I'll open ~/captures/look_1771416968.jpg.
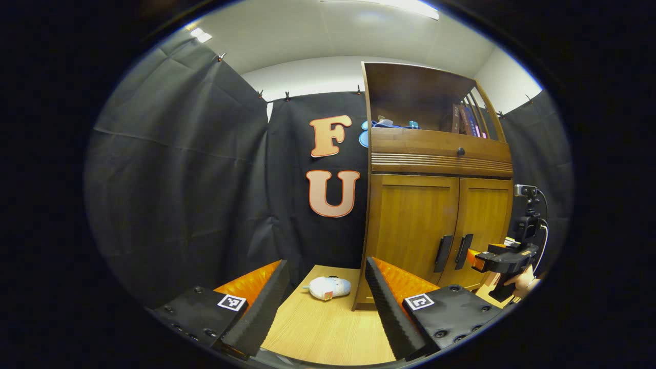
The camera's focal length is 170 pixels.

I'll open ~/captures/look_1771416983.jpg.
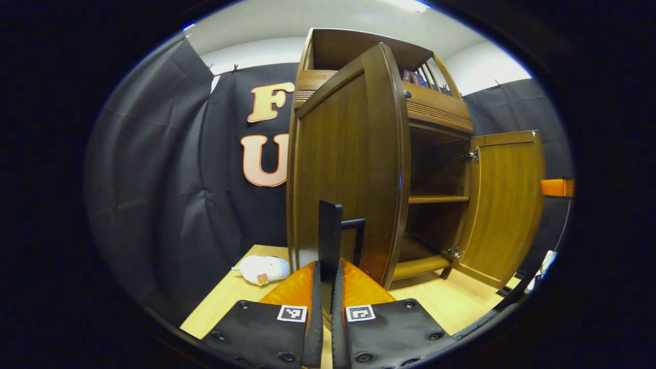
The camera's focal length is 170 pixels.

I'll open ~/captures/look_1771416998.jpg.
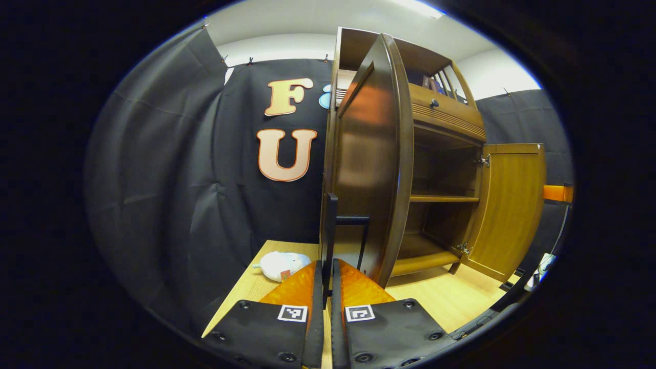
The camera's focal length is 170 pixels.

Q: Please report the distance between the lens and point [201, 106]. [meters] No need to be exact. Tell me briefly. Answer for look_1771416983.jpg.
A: Maybe 0.65 m.
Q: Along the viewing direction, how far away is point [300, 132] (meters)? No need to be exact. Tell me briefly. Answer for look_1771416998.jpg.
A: Point [300, 132] sits about 0.85 m away.
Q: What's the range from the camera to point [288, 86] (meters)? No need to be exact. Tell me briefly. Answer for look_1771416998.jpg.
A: Looks like 0.82 m.
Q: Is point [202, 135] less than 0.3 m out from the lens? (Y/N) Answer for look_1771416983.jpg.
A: N
